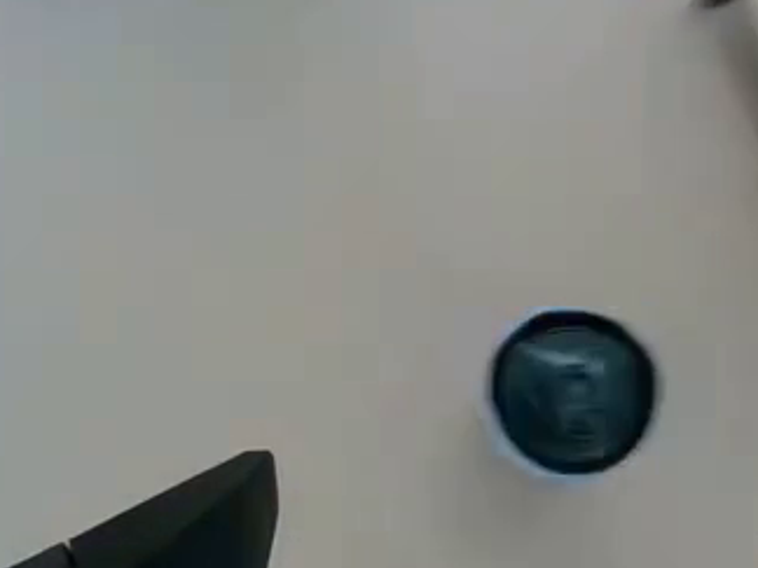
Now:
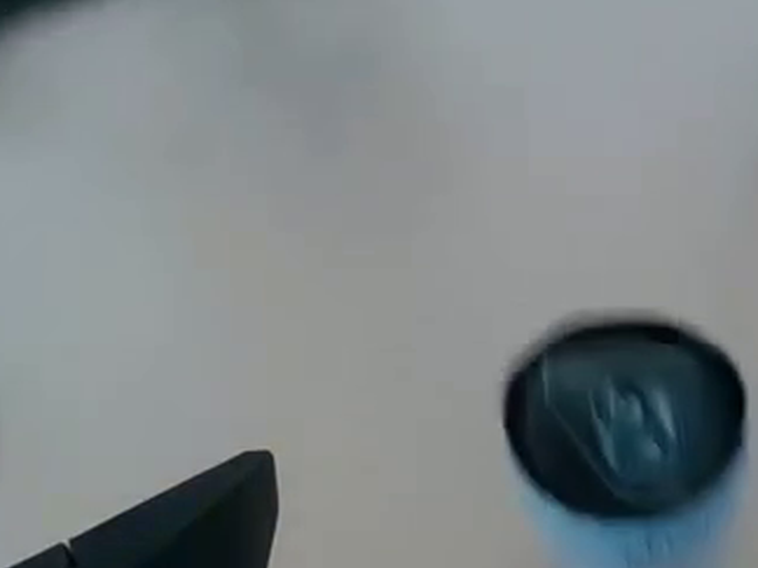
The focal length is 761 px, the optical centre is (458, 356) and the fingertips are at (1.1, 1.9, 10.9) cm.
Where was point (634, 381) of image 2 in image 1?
[585, 370]
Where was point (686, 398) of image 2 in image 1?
[618, 384]
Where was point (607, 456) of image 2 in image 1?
[564, 426]
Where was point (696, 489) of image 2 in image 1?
[620, 451]
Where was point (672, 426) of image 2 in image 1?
[609, 406]
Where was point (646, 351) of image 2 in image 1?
[592, 343]
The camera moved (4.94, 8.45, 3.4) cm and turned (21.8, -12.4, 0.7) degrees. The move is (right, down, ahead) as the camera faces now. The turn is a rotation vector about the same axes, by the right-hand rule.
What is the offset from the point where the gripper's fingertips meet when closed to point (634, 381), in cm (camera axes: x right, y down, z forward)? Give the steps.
In image 1: (585, 370)
Lens distortion: small
Without the rotation = (585, 370) rotated by (-21.8, 12.4, -0.7) degrees = (788, 687)
Disparity in y = 687 − 381 = 306 px
Pixels from centre = 687 − 356 = 331 px
Depth = (focal length × move down − pixels from centre × move ahead) ÷ disparity = (761 × 8.45 − 331 × 3.4) ÷ 306 = (6430.45 − 1125.4) ÷ 306 = 5305.05 ÷ 306 = 17.3 cm
Right of the camera = (x − centre x) × depth ÷ focal length = (634 − 458) × 17.3 ÷ 761 = 4.0 cm
Down from the camera = (y − centre y) × depth ÷ focal length = (381 − 356) × 17.3 ÷ 761 = 0.6 cm
Offset = (right, down, depth) − fingertips = (4.0, 0.6, 17.3) − (1.1, 1.9, 10.9) = (2.9, -1.3, 6.4) cm
Would the fingertips close on that exact spot? no
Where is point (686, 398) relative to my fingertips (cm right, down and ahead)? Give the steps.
In image 1: (618, 384)
Lens distortion: small
Without the rotation = (618, 384) rotated by (-21.8, 12.4, -0.7) degrees = (831, 706)
Disparity in y = 706 − 398 = 308 px
Pixels from centre = 706 − 356 = 350 px
Depth = (focal length × move down − pixels from centre × move ahead) ÷ disparity = (761 × 8.45 − 350 × 3.4) ÷ 308 = (6430.45 − 1190) ÷ 308 = 5240.45 ÷ 308 = 17.0 cm
Right of the camera = (x − centre x) × depth ÷ focal length = (686 − 458) × 17.0 ÷ 761 = 5.1 cm
Down from the camera = (y − centre y) × depth ÷ focal length = (398 − 356) × 17.0 ÷ 761 = 0.9 cm
Offset = (right, down, depth) − fingertips = (5.1, 0.9, 17.0) − (1.1, 1.9, 10.9) = (4.0, -1.0, 6.1) cm
Would the fingertips close on that exact spot? no
